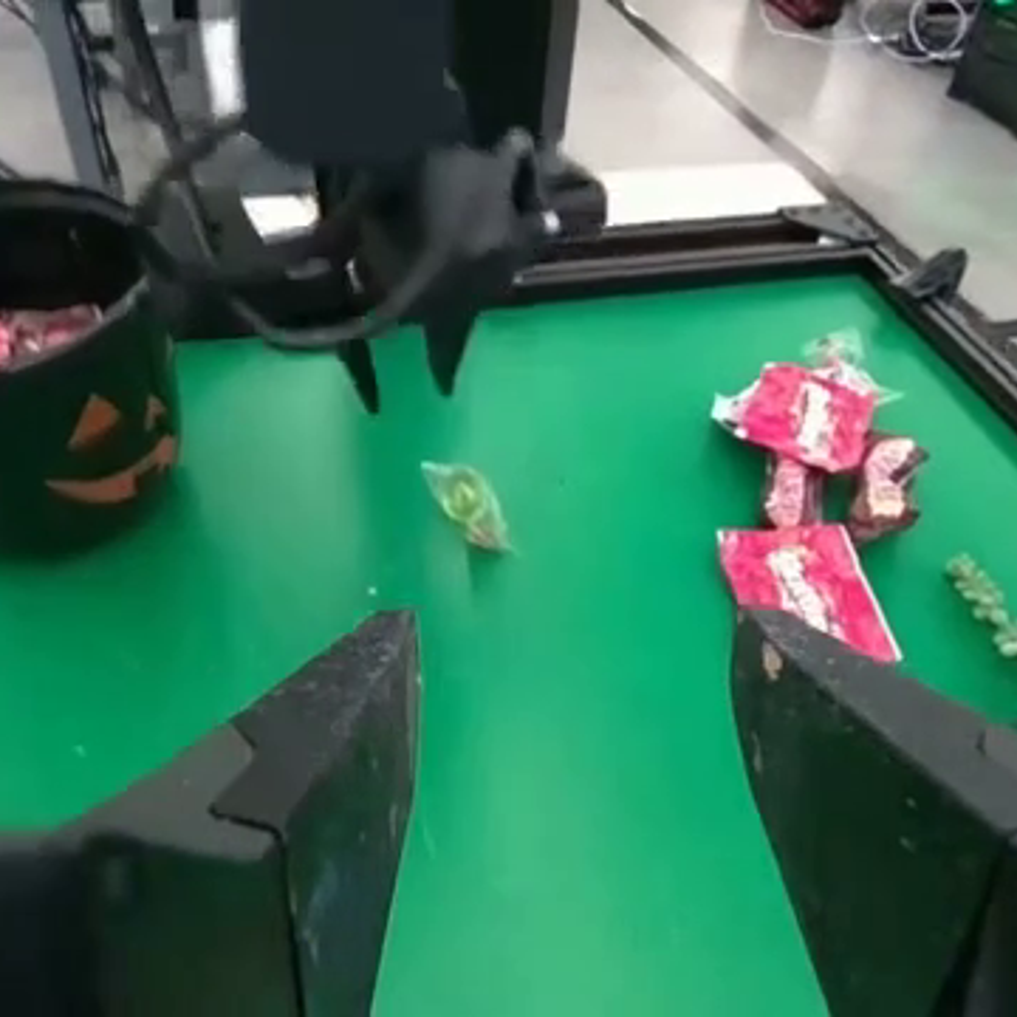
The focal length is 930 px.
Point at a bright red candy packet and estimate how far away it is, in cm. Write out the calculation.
Location: (800, 413)
Edges: (743, 392), (867, 440)
Apparent span = √((867 - 743)² + (440 - 392)²) = 133 px
Real span ≈ 7.4 cm
Distance = focal length · real span / apparent span = 930 · 7.4 / 133 = 51.7 cm
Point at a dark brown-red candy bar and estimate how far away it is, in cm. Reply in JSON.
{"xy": [879, 512], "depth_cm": 49.1}
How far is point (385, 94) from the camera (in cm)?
25.8
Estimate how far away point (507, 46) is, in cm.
243.1
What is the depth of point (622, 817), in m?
0.39
